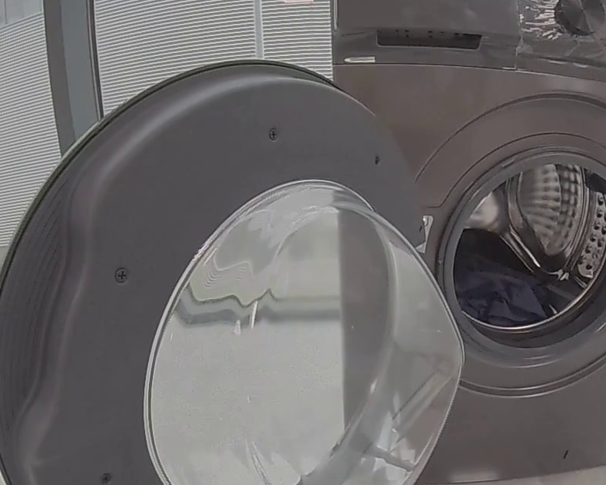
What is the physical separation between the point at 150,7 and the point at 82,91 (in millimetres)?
323

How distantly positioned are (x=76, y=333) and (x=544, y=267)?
893mm

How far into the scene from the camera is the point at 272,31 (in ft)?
3.692

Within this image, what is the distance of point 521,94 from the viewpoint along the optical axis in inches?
16.99

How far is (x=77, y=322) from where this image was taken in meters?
0.181

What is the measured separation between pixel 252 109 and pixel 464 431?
2.022 ft

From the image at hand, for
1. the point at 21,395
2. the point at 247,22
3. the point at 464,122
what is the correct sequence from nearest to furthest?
the point at 21,395, the point at 464,122, the point at 247,22

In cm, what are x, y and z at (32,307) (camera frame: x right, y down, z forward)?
(-13.8, 2.9, 18.1)

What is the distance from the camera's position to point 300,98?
0.271 metres

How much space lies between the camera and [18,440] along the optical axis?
0.564 feet

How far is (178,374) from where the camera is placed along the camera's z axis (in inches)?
8.97

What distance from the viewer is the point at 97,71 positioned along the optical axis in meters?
1.190

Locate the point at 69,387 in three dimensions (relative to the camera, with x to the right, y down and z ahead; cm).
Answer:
(-12.0, 7.0, 17.9)

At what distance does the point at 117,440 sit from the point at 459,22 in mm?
504

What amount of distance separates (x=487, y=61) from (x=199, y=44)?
974 mm

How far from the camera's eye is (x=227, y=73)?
24.4 centimetres

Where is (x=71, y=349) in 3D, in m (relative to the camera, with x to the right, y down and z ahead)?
(-0.115, 0.050, 0.179)

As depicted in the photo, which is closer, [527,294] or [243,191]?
[243,191]

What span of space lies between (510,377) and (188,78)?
1.967ft

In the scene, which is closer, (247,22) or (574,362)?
(574,362)

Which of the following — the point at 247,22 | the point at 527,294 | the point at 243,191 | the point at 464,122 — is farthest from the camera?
the point at 247,22

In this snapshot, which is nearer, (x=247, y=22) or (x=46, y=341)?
(x=46, y=341)

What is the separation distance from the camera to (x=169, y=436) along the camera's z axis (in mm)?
226
